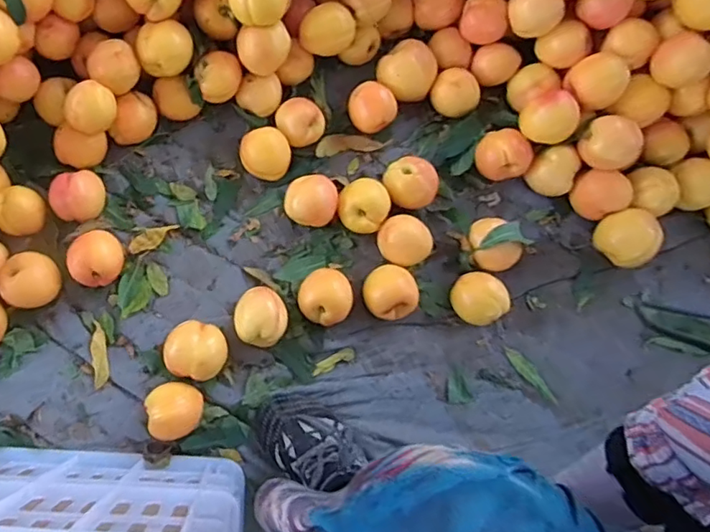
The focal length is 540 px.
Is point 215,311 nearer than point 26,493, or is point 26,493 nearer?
point 26,493

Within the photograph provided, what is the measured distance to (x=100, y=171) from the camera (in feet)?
2.14

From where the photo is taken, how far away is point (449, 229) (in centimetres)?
73.9

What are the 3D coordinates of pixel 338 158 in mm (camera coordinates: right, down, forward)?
(-26, -147, 736)

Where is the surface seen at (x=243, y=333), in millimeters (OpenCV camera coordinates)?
(-132, 78, 621)

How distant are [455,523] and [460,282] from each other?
516 millimetres

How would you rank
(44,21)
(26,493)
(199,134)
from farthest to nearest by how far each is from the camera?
1. (199,134)
2. (44,21)
3. (26,493)

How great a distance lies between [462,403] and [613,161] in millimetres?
340

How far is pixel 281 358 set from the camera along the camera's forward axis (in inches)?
26.38

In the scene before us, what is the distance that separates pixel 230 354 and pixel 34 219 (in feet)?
0.97

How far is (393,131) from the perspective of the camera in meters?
0.75

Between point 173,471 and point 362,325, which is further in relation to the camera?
point 362,325

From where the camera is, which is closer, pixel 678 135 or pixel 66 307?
pixel 66 307

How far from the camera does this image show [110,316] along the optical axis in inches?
24.99

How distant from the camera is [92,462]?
589mm

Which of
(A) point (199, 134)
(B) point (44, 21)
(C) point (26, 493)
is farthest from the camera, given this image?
(A) point (199, 134)

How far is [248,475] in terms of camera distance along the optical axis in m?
0.64

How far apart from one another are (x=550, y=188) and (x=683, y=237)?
183 millimetres

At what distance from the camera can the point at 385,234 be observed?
2.257 feet

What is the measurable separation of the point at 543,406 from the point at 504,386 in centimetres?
5.0

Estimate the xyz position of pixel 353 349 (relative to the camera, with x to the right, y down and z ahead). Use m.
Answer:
(-0.006, 0.103, 0.690)

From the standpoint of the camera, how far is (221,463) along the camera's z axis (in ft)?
2.08

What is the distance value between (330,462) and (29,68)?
1.885 feet
